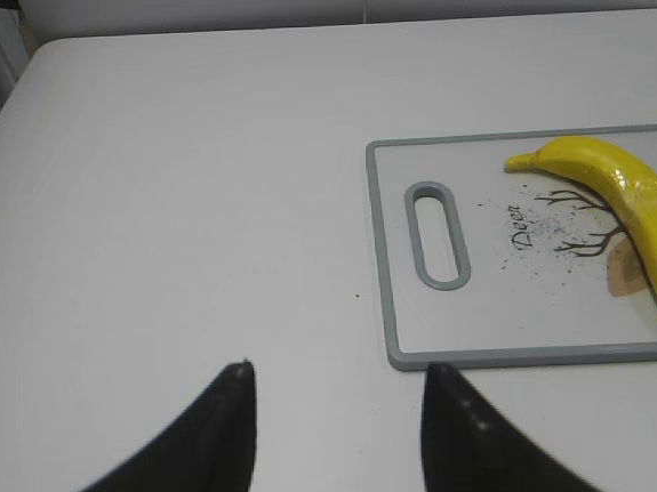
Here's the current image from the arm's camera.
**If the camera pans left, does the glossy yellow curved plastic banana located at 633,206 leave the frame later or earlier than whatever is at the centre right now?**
earlier

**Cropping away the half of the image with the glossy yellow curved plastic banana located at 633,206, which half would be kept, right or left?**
left

